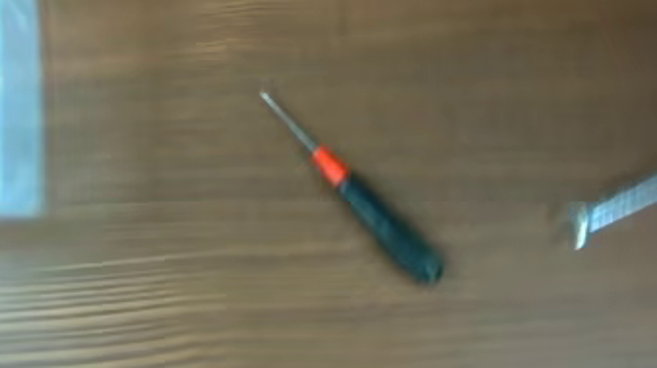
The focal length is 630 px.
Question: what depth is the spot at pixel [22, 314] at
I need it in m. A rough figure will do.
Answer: 0.36

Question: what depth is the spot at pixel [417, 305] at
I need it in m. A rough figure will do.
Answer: 0.38

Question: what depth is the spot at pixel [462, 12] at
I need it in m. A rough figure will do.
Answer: 0.41

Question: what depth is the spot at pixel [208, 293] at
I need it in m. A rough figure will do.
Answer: 0.37

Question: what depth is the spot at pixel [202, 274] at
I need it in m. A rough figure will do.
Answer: 0.37

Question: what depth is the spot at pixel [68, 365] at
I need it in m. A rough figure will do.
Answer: 0.35

